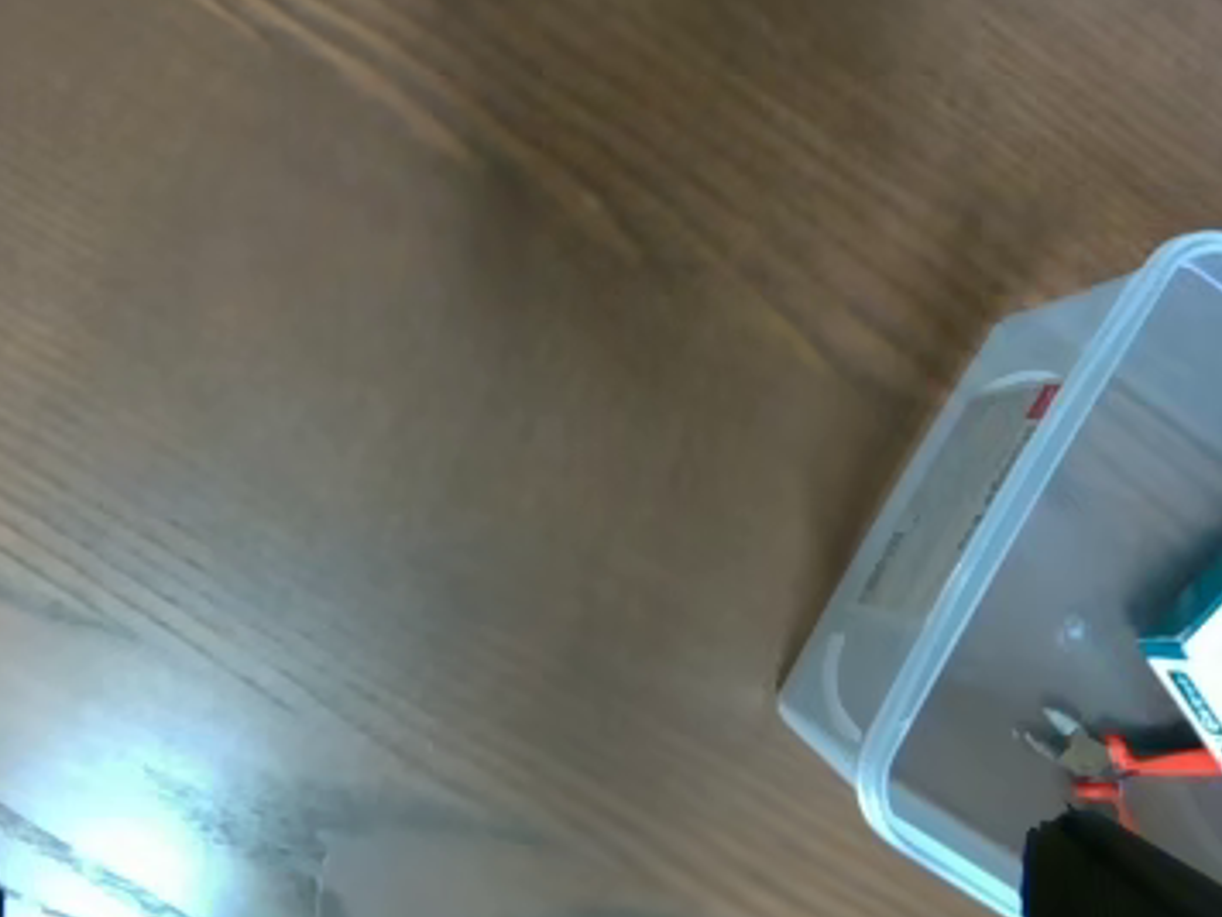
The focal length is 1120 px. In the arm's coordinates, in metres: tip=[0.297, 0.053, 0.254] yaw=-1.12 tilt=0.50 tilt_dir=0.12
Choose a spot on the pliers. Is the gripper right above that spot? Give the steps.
Pliers: pixel (1086, 753)
Spot straight below the gripper: (398, 589)
Error right in the picture ≈ 0.242 m
Error up in the picture ≈ -0.058 m
Picture right, in the arm's axes = (cos(yaw), sin(yaw)) = (cos(-1.12), sin(-1.12)) = (0.436, -0.900)
Picture up, in the arm's axes = (-sin(yaw), cos(yaw)) = (0.900, 0.436)
Move = error right × picture right + error up × picture up = 0.242 × (0.436, -0.900) + (-0.058) × (0.900, 0.436) = (0.053, -0.243) m
New position = tip + move = (0.297, 0.053) + (0.053, -0.243) = (0.350, -0.190) m
Length of the move = √(0.053² + (-0.243)²) = 0.249 m
Lined up (within 0.02 m)? 0.249 ≥ 0.02, so no
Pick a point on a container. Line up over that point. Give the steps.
Container: pixel (1185, 393)
Spot straight below the gripper: (398, 589)
Error right in the picture ≈ 0.276 m
Error up in the picture ≈ 0.070 m
Picture right, in the arm's axes = (cos(yaw), sin(yaw)) = (cos(-1.12), sin(-1.12)) = (0.436, -0.900)
Picture up, in the arm's axes = (-sin(yaw), cos(yaw)) = (0.900, 0.436)
Move = error right × picture right + error up × picture up = 0.276 × (0.436, -0.900) + 0.070 × (0.900, 0.436) = (0.183, -0.218) m
New position = tip + move = (0.297, 0.053) + (0.183, -0.218) = (0.480, -0.165) m
Length of the move = √(0.183² + (-0.218)²) = 0.285 m
Lined up before the move (within 0.02 m)? 0.285 ≥ 0.02, so no
